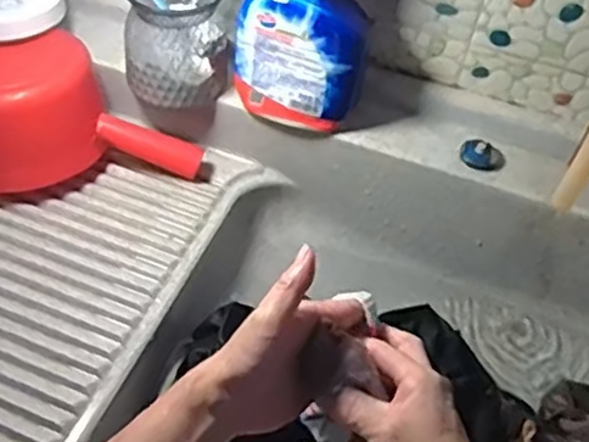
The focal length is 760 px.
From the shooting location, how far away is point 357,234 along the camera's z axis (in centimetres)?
85.1

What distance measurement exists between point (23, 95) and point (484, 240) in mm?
480

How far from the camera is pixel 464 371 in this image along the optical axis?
2.317 ft

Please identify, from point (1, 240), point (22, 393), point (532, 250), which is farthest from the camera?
point (532, 250)

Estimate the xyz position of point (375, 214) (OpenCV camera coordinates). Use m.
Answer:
(0.085, -0.008, 0.827)

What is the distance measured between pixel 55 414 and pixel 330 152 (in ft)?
1.202

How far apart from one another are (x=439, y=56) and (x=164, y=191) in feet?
1.028

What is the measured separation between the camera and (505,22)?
0.711 m

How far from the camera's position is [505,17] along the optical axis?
708 mm

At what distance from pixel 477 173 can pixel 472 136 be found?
0.158 feet

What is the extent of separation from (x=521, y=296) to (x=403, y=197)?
6.38 inches

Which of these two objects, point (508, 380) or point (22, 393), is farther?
point (508, 380)

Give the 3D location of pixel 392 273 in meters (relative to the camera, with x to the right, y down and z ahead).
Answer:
(0.108, 0.057, 0.868)

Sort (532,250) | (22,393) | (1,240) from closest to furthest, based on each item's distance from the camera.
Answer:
(22,393), (1,240), (532,250)

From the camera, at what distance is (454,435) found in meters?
0.507

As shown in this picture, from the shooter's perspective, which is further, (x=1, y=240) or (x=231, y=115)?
(x=231, y=115)

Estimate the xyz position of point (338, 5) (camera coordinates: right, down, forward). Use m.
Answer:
(0.039, -0.197, 0.683)

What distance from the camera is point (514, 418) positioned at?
2.313 ft

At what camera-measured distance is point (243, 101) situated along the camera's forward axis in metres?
0.767

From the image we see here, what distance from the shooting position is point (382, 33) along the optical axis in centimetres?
75.6

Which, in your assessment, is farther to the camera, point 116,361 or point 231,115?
point 231,115

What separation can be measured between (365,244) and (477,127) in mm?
179

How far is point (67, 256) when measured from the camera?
70.9cm
